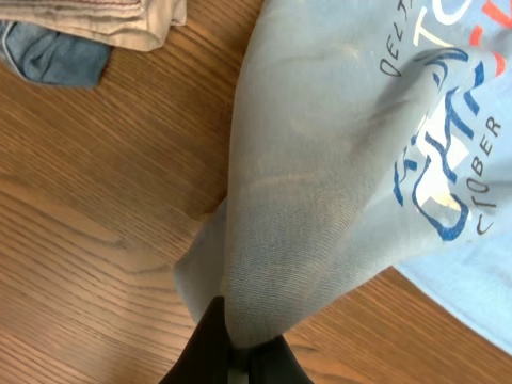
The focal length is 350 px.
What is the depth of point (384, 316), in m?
0.286
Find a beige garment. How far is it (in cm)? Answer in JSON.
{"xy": [126, 22], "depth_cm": 19.4}
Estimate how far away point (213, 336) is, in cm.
7.0
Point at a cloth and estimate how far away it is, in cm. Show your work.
Position in the image: (58, 59)
Edge pixels: (24, 77), (38, 25)
Apparent size = √((38 − 24)² + (77 − 25)²) = 54 px
True size ≈ 3.2 cm
Distance = focal length × true size / apparent size = 350 × 3.2 / 54 = 20.7 cm
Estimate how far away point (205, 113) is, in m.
0.250
